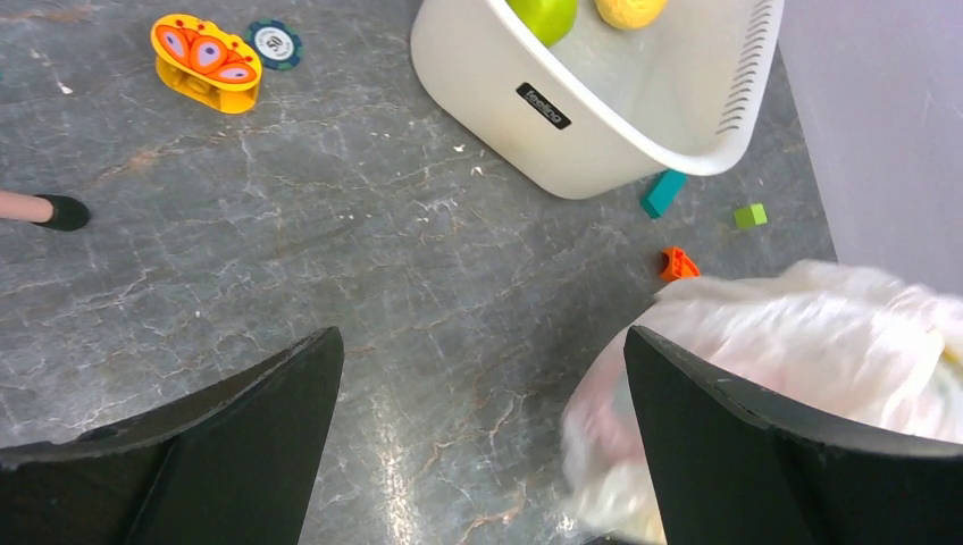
On a round trip from its current spot to the orange toy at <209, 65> and back, does the gripper's outbound leg head left in the camera view?
yes
Sharing only one half of the picture, right or left, which half would mostly show the plastic bag at <837, 335>?
right
